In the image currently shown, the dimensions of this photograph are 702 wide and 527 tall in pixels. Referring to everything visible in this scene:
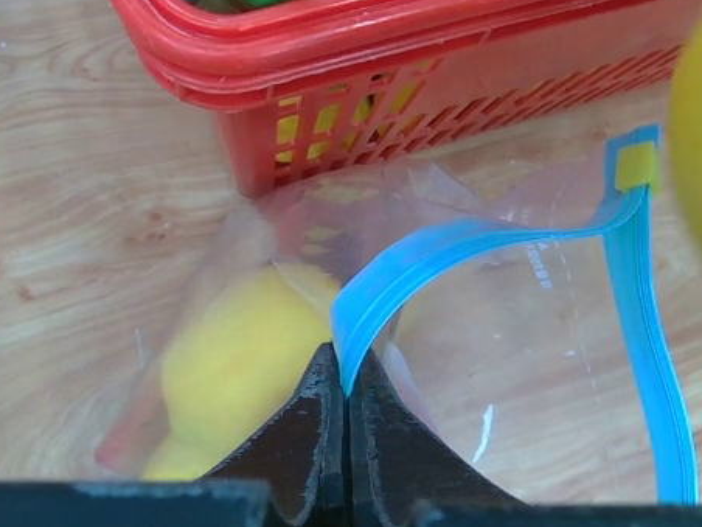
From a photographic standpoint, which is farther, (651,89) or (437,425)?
(651,89)

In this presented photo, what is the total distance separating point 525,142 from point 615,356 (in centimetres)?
14.1

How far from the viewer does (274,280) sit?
0.273m

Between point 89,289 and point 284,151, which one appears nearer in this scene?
point 284,151

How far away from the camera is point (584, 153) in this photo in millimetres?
420

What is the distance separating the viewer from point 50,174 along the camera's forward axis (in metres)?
0.363

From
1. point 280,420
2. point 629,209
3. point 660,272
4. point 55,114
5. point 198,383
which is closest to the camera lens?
point 280,420

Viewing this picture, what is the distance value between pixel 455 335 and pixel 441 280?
0.106 feet

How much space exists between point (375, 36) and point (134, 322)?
0.255 m

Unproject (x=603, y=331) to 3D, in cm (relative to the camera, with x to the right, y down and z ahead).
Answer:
(15.2, 4.1, 40.2)

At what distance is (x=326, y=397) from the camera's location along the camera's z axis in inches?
4.38

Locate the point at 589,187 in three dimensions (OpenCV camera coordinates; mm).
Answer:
(146, -46, 412)

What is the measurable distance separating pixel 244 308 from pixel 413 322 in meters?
0.143

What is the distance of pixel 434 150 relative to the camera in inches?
15.75

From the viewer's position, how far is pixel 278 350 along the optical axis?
0.856ft

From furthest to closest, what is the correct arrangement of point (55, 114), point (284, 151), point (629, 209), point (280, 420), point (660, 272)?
1. point (660, 272)
2. point (55, 114)
3. point (284, 151)
4. point (629, 209)
5. point (280, 420)

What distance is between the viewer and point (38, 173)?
0.361m

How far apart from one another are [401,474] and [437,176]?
12.72 inches

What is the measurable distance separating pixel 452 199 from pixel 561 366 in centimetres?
11.7

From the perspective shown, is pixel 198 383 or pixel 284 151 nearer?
pixel 198 383

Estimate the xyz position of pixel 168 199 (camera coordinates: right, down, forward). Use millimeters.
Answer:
(-100, -35, 371)

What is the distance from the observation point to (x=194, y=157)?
1.240ft

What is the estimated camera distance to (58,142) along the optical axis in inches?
14.42
